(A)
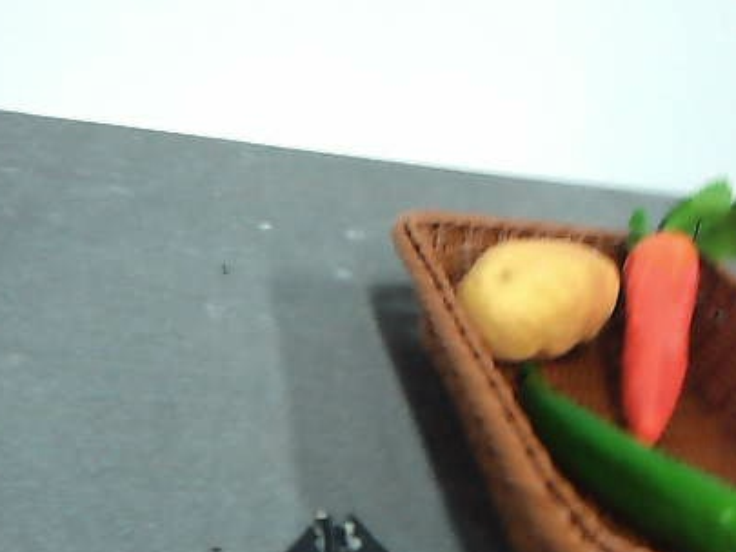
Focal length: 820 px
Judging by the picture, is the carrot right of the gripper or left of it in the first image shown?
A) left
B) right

B) right

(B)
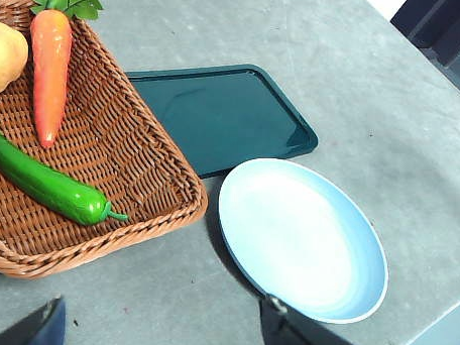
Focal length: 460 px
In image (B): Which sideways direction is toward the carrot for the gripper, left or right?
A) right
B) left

B) left

